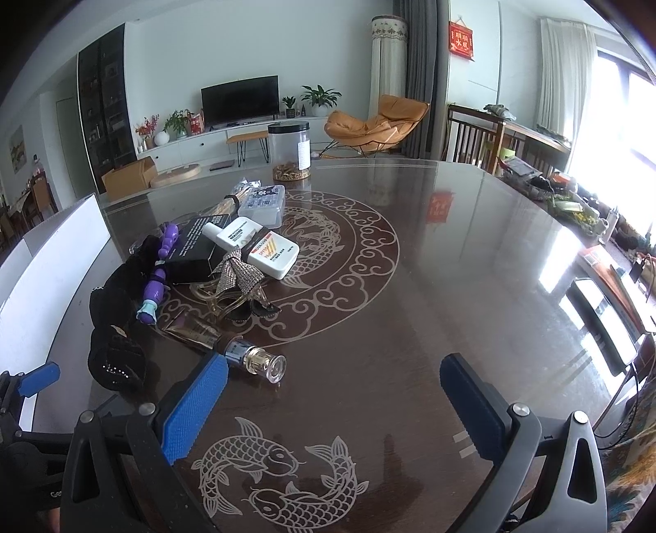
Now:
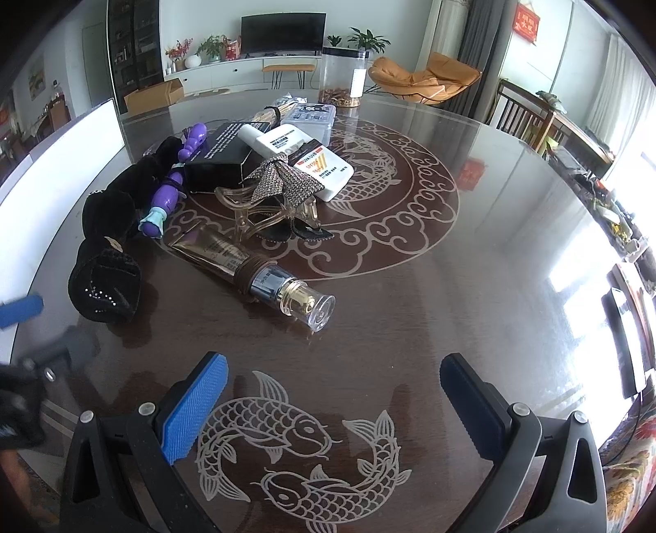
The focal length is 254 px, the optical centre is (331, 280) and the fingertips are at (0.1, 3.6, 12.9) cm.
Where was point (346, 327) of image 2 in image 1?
[301, 378]
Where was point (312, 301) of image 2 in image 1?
[267, 361]
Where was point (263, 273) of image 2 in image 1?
[232, 346]
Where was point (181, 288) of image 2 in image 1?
[176, 362]
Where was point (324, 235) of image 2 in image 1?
[275, 310]
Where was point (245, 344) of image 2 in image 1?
[227, 400]
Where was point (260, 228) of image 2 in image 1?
[229, 311]
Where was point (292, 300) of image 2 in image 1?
[253, 362]
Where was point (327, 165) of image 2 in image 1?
[276, 248]
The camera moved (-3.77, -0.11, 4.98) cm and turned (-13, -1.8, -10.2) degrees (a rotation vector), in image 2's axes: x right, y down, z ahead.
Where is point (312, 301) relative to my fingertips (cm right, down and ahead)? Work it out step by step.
Match in image 1: (267, 361)
Lens distortion: too large to triangulate
Depth ≈ 13.8 cm
Right of the camera = (x - centre x) × depth / focal length = (312 - 331) × 13.8 / 254 = -1.0 cm
Down from the camera = (y - centre y) × depth / focal length = (301 - 280) × 13.8 / 254 = 1.1 cm
Offset = (right, down, depth) - fingertips = (-1.0, 1.1, 13.8) - (0.1, 3.6, 12.9) = (-1.1, -2.5, 0.9) cm
Between the fingers? no
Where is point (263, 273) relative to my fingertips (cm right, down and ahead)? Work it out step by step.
Match in image 1: (232, 346)
Lens distortion: too large to triangulate
Depth ≈ 14.7 cm
Right of the camera = (x - centre x) × depth / focal length = (263 - 331) × 14.7 / 254 = -3.9 cm
Down from the camera = (y - centre y) × depth / focal length = (273 - 280) × 14.7 / 254 = -0.4 cm
Offset = (right, down, depth) - fingertips = (-3.9, -0.4, 14.7) - (0.1, 3.6, 12.9) = (-4.0, -4.0, 1.8) cm
Between the fingers? no
